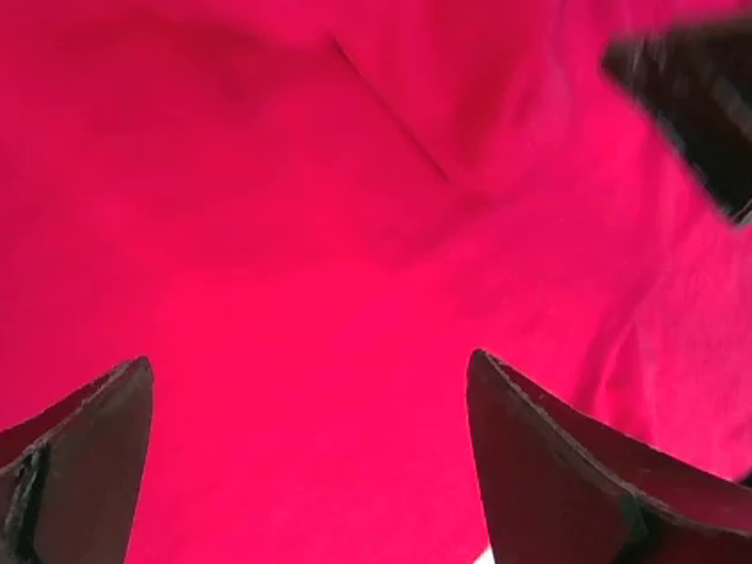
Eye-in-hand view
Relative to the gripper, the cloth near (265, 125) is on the left.
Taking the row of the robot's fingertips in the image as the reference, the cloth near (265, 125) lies above it.
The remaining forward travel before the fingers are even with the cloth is 4.5 inches.
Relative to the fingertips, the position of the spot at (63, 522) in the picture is lower.
